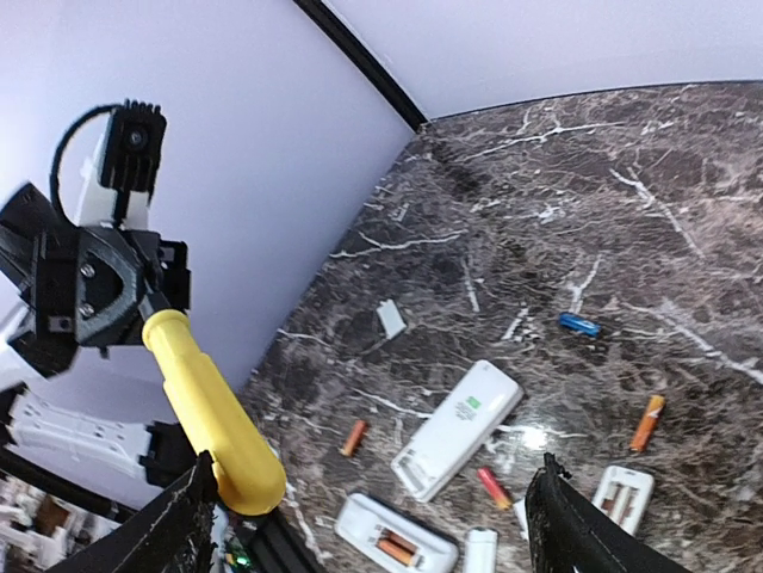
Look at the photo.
In this wrist camera shot, should the bright blue battery at <570, 321> be moved to the right or to the left to line up with the gripper?
Answer:
left
Is the orange battery at <656, 406> beyond a 20 inches straight-line reach from the fingertips of the gripper?
Answer:
No
